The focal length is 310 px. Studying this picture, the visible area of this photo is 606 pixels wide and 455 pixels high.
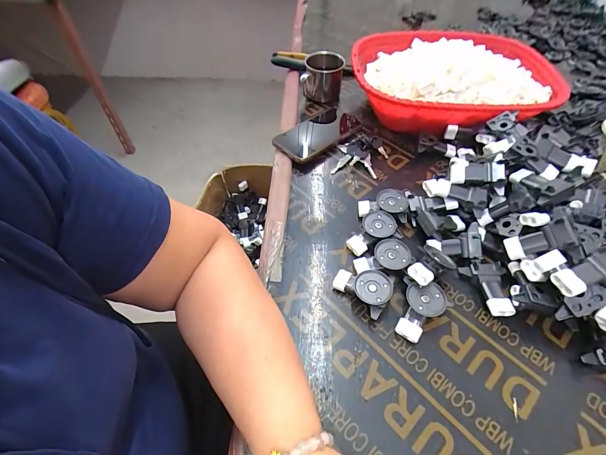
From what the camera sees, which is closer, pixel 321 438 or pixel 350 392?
pixel 321 438

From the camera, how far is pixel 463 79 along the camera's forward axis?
539mm

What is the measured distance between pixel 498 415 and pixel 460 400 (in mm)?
35

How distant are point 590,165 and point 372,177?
29.0 cm

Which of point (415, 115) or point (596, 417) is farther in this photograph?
point (415, 115)

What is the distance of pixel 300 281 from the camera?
1.276ft

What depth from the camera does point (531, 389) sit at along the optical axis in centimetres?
31.7

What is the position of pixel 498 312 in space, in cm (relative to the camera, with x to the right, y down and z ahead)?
(21.9, 9.5, 34.9)

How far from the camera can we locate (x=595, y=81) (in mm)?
703

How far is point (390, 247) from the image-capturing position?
1.270ft

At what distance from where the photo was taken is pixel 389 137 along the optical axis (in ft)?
1.843

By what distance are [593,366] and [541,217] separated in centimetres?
16.5

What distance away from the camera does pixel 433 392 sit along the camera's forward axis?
12.41 inches

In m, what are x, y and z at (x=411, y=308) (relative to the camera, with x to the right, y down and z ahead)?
(0.122, 0.091, 0.348)

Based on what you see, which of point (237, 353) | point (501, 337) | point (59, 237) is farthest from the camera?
point (501, 337)

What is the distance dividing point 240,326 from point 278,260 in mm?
129

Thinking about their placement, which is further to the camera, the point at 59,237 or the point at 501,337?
the point at 501,337

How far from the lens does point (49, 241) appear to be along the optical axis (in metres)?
0.208

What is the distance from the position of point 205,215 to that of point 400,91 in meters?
0.420

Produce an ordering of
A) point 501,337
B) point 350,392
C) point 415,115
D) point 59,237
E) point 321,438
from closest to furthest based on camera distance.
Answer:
point 59,237 < point 321,438 < point 350,392 < point 501,337 < point 415,115

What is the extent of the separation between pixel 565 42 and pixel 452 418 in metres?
0.962

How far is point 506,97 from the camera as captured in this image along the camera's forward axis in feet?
1.644

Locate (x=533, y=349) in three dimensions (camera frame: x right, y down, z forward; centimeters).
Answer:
(25.3, 13.4, 34.1)
